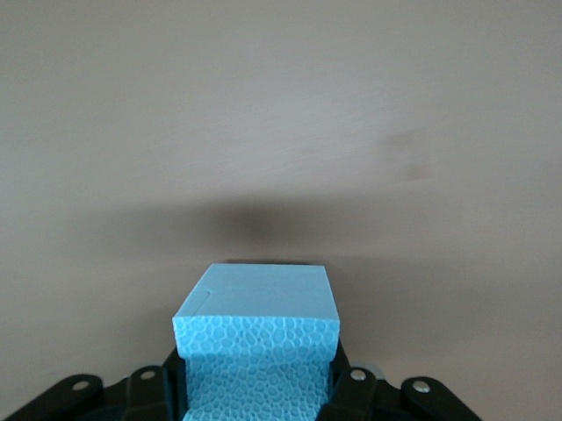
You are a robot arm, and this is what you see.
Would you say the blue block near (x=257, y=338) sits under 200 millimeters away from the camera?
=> Yes
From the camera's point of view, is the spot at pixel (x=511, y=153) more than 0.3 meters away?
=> No
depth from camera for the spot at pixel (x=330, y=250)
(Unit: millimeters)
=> 198
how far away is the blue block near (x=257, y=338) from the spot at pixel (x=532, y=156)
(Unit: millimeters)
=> 183
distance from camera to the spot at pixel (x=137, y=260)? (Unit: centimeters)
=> 19.7
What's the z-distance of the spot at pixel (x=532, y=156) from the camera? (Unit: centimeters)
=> 19.2
